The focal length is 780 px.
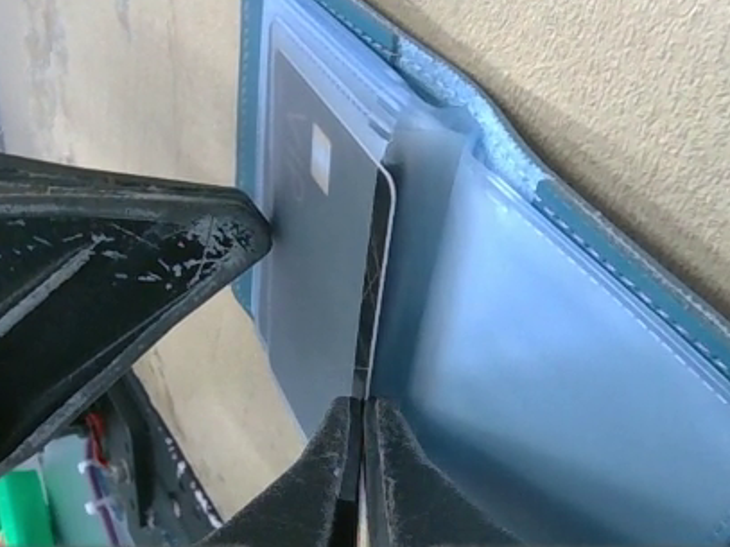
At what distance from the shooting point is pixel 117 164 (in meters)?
0.330

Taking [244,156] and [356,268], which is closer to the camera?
[356,268]

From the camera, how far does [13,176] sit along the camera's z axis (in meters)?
0.160

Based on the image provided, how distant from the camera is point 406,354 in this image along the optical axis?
14.1 centimetres

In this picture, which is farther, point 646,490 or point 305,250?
point 305,250

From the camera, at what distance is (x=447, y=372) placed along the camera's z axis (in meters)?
0.134

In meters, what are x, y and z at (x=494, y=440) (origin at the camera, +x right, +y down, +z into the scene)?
(0.021, 0.028, 0.127)

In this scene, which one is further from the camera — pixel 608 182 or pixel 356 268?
pixel 356 268

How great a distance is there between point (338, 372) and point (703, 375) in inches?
3.08

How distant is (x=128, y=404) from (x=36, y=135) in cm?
19.1

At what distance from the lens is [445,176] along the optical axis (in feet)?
0.405

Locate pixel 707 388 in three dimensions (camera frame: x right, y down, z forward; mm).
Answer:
(41, 14, 91)

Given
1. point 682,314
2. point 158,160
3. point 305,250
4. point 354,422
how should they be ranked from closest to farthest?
point 682,314
point 354,422
point 305,250
point 158,160

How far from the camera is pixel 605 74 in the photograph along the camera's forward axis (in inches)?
4.13

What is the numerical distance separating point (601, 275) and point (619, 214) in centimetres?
1.0

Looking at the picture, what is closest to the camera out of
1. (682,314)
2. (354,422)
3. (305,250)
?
(682,314)

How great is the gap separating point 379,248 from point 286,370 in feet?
0.181

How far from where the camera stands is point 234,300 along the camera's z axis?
0.809 feet

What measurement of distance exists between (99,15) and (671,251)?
26.3cm

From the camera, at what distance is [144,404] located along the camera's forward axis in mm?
374

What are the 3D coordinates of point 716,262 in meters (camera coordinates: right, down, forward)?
(0.043, -0.001, 0.095)

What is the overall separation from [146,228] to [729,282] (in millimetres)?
110

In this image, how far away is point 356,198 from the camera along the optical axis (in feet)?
0.449
